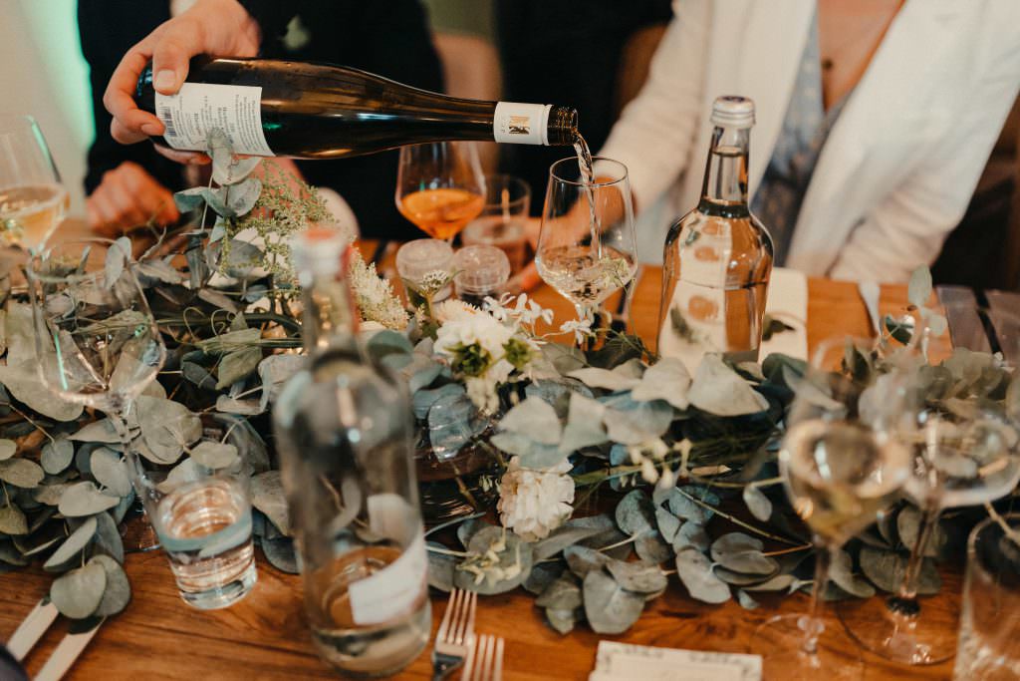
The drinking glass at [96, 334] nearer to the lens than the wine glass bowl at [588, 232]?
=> yes
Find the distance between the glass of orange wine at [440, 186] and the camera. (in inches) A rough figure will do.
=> 39 in
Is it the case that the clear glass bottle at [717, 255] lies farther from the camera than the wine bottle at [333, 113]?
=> no
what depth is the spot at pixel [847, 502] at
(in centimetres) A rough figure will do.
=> 53 cm
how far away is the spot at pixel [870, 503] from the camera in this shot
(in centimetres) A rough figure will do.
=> 53 cm
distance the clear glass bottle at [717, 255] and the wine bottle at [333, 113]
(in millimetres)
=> 343 mm
